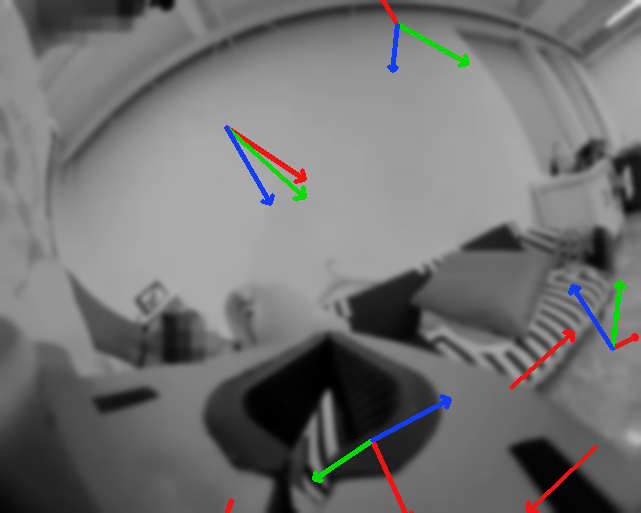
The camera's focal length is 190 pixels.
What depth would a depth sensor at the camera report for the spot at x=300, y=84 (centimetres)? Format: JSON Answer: {"value_cm": 99.3}
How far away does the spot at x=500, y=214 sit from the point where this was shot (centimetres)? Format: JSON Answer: {"value_cm": 96.6}
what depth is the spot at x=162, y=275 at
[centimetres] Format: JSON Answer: {"value_cm": 109.7}
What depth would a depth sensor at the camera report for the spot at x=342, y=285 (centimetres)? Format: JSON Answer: {"value_cm": 104.3}
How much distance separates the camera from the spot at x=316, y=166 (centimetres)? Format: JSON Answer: {"value_cm": 102.3}
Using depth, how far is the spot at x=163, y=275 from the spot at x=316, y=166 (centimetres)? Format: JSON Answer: {"value_cm": 119.6}
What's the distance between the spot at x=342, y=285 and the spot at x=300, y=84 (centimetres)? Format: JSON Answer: {"value_cm": 131.6}
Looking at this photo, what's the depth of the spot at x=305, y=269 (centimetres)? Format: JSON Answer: {"value_cm": 105.5}
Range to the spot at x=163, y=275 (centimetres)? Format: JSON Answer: {"value_cm": 109.6}
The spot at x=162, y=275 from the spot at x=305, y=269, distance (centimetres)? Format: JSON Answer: {"value_cm": 96.4}
